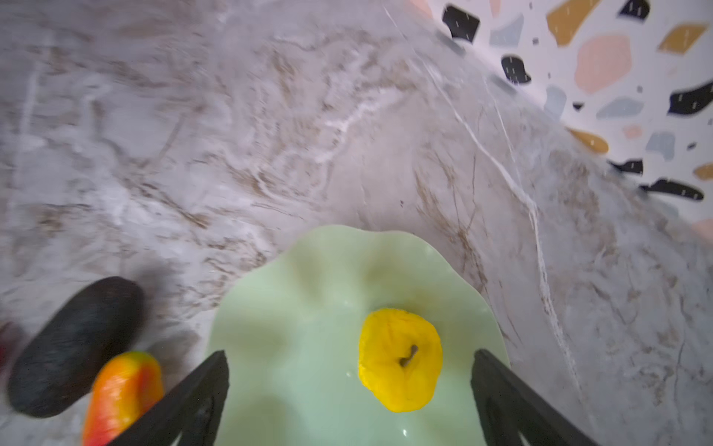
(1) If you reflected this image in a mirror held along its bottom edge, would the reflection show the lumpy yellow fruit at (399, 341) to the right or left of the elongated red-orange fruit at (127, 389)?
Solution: right
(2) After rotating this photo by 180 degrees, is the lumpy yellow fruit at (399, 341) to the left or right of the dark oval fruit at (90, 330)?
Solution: left
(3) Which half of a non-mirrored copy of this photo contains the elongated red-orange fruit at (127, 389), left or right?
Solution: left
